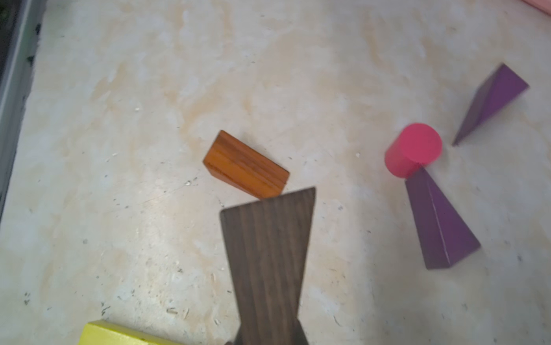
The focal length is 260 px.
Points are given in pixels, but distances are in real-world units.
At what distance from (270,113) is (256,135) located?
0.023 metres

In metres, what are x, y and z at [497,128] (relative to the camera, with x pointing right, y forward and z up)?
(0.187, 0.224, 0.034)

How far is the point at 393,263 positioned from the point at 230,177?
0.443 feet

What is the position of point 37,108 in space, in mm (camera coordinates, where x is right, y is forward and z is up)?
(-231, 254, 58)

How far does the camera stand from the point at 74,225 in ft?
0.703

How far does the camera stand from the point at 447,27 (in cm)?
26.2

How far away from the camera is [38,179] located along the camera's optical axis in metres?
0.230

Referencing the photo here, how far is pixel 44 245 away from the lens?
210mm

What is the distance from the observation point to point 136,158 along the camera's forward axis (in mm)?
231

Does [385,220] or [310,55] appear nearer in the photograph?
[385,220]

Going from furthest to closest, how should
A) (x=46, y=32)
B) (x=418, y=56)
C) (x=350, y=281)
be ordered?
(x=46, y=32) → (x=418, y=56) → (x=350, y=281)

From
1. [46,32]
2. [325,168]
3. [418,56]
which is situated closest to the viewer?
[325,168]

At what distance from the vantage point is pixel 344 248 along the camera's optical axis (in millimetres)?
199

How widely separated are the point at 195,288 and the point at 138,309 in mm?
43

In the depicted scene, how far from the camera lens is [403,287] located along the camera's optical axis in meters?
0.188

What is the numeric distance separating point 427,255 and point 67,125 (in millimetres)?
323

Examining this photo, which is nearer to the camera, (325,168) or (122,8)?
(325,168)

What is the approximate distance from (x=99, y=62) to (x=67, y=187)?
0.124 metres

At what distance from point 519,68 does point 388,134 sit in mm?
138

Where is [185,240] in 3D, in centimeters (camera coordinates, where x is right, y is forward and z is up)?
(-7.1, 20.6, -5.0)

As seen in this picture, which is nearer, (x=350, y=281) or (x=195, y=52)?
(x=350, y=281)

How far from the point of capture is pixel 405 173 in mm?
204

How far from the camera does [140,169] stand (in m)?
0.228
